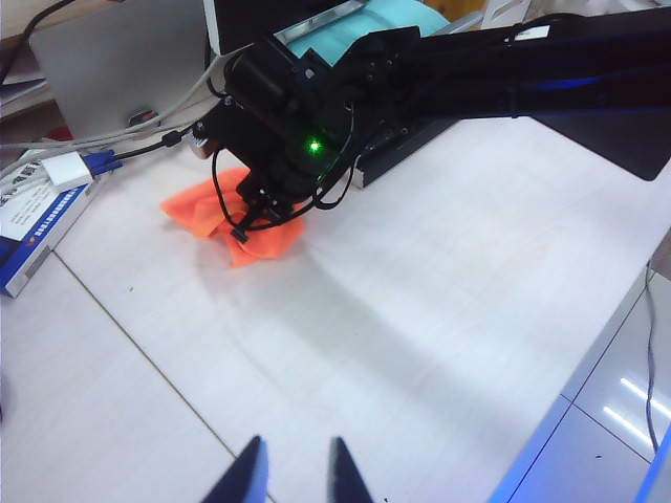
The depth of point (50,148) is 571 mm.
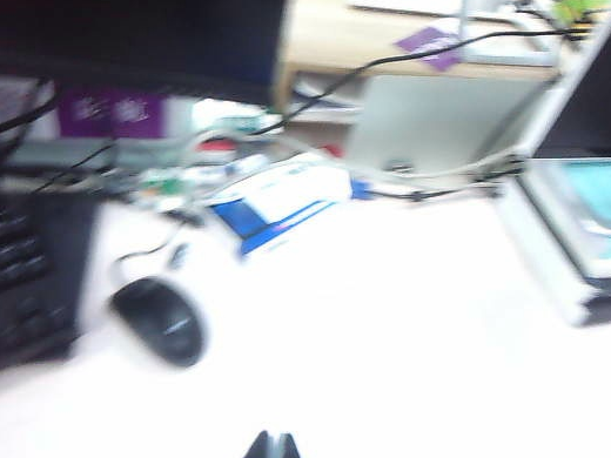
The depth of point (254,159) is 708 mm.
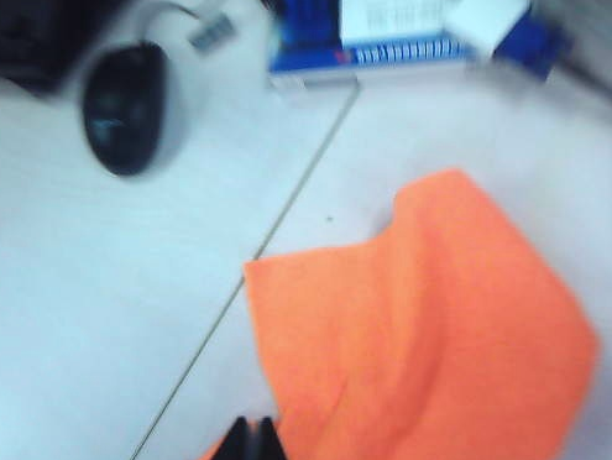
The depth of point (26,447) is 400 mm.
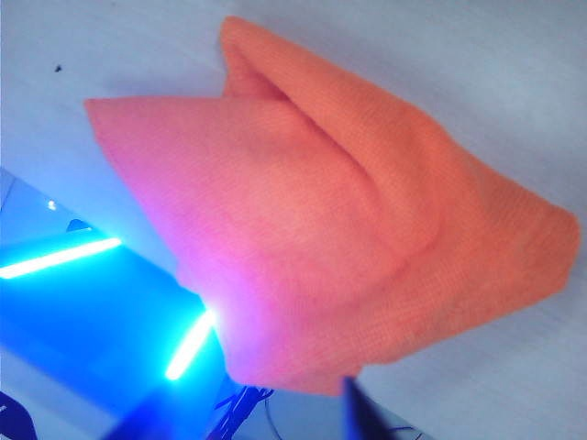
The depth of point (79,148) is 222 mm.
